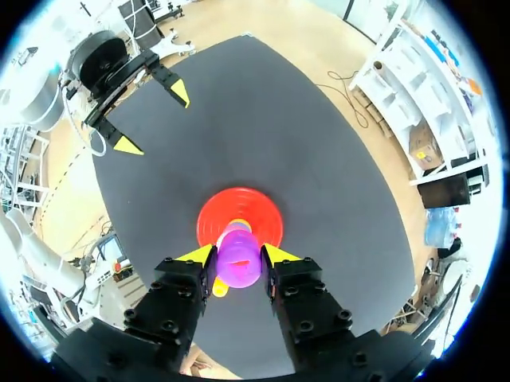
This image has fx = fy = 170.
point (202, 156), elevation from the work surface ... 0cm.
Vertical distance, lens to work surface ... 34cm.
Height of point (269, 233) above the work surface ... 2cm.
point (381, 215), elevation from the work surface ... 0cm.
